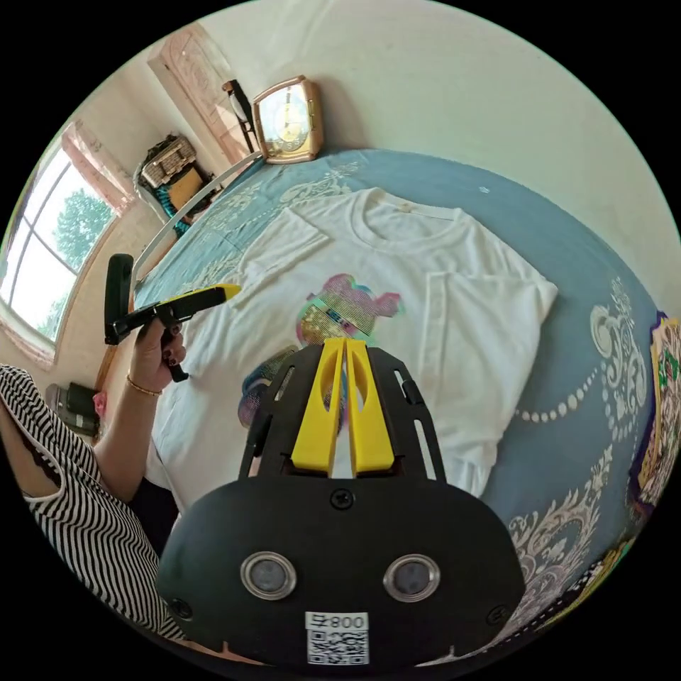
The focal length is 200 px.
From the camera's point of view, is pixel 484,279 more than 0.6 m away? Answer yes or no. no
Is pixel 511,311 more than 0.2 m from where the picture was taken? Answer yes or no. yes
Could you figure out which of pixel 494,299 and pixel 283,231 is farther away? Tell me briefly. Pixel 283,231 is further away.
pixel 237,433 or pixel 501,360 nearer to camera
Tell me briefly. Should be pixel 501,360.
